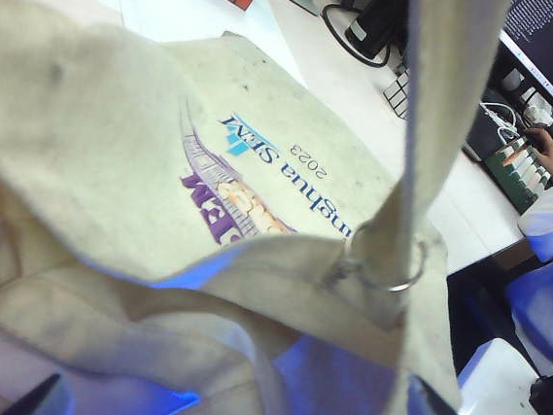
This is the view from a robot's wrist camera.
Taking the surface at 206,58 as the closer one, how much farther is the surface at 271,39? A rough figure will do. Roughly 159mm.
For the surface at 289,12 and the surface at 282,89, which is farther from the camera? The surface at 289,12.
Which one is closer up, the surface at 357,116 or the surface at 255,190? The surface at 255,190.
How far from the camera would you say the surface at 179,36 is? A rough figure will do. Roughly 443mm.
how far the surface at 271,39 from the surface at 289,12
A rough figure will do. Roughly 139mm.
